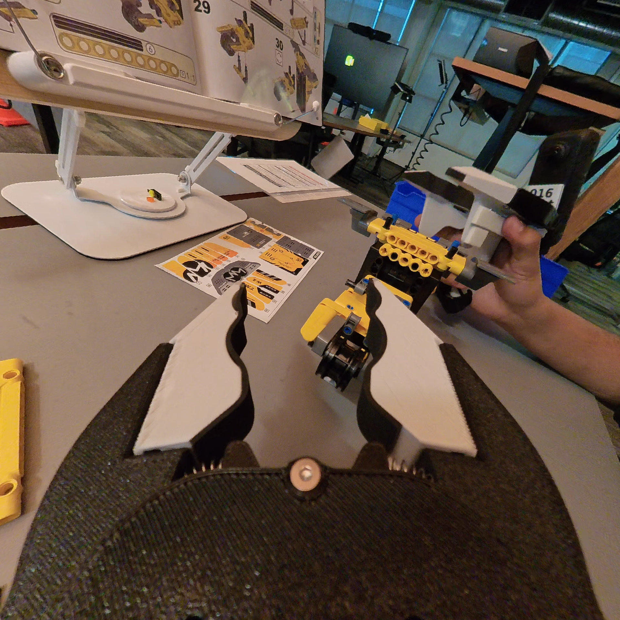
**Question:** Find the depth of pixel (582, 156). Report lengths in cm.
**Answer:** 25.5 cm, roughly.

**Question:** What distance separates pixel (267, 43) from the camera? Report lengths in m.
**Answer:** Maybe 0.260 m.

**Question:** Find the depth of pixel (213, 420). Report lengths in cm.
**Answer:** Approximately 6.6 cm.

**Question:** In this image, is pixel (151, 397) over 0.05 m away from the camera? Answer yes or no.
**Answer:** yes

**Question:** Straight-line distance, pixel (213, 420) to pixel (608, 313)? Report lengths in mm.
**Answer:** They're about 4656 mm apart.

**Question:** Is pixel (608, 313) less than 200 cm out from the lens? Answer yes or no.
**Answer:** no

